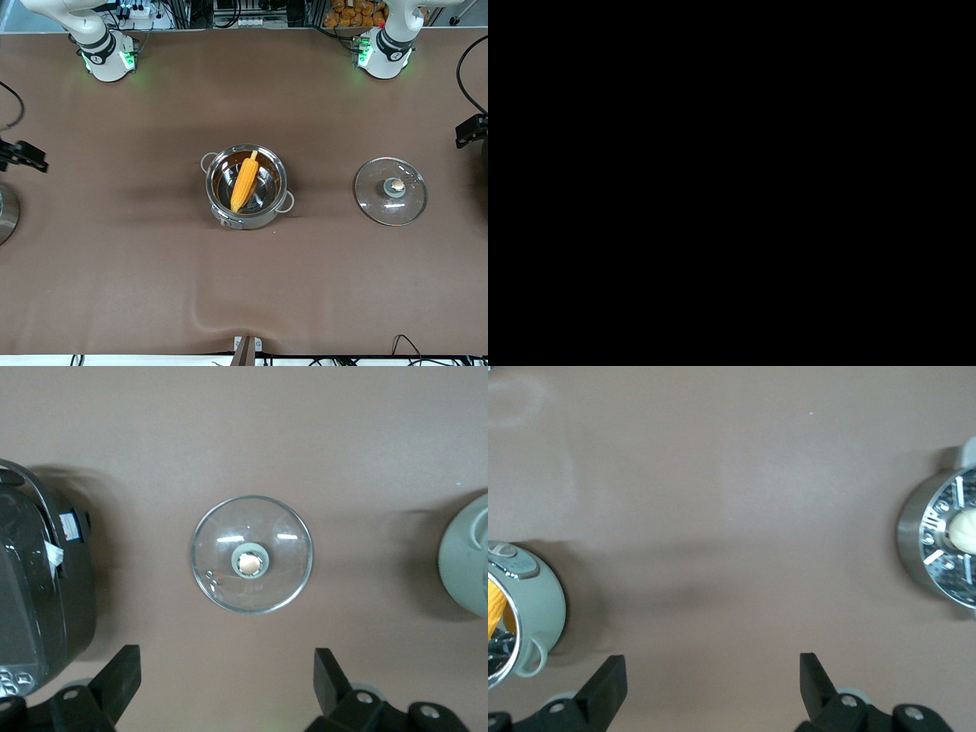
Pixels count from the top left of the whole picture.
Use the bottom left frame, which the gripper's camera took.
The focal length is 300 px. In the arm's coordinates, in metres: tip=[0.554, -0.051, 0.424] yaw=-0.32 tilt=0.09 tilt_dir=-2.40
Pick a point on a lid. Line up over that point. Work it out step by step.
Lid: at (250, 564)
Going straight down, the gripper lands at: (249, 552)
Error right in the image ≈ 0.001 m
Error up in the image ≈ -0.019 m
Image right, in the arm's axes = (cos(yaw), sin(yaw)) = (cos(-0.32), sin(-0.32)) = (0.949, -0.315)
Image up, in the arm's axes = (-sin(yaw), cos(yaw)) = (0.315, 0.949)
Move = error right × image right + error up × image up = 0.001 × (0.949, -0.315) + (-0.019) × (0.315, 0.949) = (-0.005, -0.018) m
Target = tip + move = (0.554, -0.051) + (-0.005, -0.018) = (0.549, -0.069) m
Length of the move = √((-0.005)² + (-0.018)²) = 0.019 m
Lined up before moving (within 0.02 m)? 0.019 < 0.02, so yes
